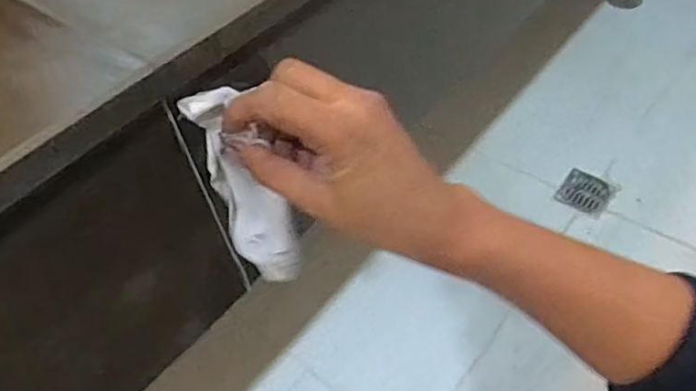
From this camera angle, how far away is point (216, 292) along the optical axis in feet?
1.44

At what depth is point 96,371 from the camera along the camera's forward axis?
39.2 cm

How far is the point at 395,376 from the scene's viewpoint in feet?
3.43

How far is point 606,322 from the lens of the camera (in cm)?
35.5

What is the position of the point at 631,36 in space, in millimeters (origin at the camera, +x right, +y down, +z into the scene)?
(754, -423, 1559)

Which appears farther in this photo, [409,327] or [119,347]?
[409,327]

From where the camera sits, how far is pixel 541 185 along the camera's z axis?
1.24 metres

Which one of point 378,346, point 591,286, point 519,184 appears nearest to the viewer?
point 591,286

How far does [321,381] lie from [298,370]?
46mm

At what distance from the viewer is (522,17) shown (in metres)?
1.98

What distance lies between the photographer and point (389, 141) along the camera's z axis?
0.34 m

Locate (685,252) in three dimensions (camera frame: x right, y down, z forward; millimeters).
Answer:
(655, 111, 1146)

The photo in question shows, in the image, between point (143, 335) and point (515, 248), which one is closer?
point (515, 248)

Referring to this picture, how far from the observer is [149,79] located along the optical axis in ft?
1.03

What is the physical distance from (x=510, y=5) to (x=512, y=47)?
139mm

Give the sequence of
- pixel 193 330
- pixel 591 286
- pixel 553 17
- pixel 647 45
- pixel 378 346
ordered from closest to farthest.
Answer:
pixel 591 286 → pixel 193 330 → pixel 378 346 → pixel 647 45 → pixel 553 17

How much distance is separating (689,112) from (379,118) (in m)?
1.36

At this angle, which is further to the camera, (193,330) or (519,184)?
(519,184)

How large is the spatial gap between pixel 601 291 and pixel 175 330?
0.28 meters

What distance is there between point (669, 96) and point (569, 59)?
28.9 centimetres

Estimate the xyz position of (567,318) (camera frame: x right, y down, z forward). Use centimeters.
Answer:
(13.5, 7.5, 36.9)

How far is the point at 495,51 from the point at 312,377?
141.3cm

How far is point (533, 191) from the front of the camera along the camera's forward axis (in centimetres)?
123.8
